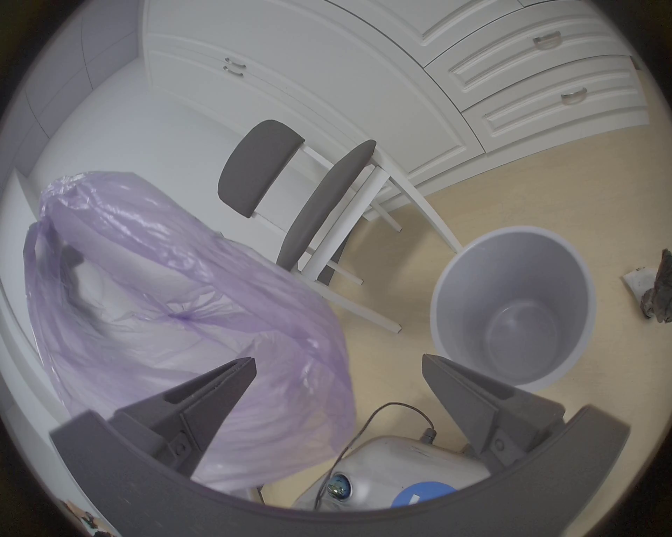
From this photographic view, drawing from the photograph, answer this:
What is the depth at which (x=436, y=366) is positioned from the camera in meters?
0.073

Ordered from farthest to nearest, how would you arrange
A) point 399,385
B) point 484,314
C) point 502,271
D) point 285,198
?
point 285,198, point 399,385, point 484,314, point 502,271

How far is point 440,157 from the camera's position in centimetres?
58.5

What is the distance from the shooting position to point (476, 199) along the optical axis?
53.8 centimetres

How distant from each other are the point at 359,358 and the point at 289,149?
2.769 feet

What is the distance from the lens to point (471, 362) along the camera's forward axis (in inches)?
9.45

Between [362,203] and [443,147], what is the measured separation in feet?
1.582

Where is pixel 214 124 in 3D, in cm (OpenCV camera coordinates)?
(-70.4, -84.1, 74.9)

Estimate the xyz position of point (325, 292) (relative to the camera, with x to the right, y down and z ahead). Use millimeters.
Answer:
(-26, 59, 467)

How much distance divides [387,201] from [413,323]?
0.683 metres

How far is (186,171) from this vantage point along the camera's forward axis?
777 mm

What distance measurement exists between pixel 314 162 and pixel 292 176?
0.347 meters

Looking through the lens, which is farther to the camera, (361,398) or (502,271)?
(361,398)

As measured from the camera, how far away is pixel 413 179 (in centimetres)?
73.7

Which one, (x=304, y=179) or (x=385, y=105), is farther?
(x=304, y=179)

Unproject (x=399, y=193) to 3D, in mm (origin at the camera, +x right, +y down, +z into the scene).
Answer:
(327, -388, 865)

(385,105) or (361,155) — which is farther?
(385,105)

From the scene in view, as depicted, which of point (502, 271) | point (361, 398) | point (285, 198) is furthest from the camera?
point (285, 198)

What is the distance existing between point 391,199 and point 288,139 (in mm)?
601

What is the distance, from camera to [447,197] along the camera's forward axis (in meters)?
0.674

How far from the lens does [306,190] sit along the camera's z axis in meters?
1.209

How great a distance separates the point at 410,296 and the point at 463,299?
32.1cm

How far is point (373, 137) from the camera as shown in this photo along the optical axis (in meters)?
0.627
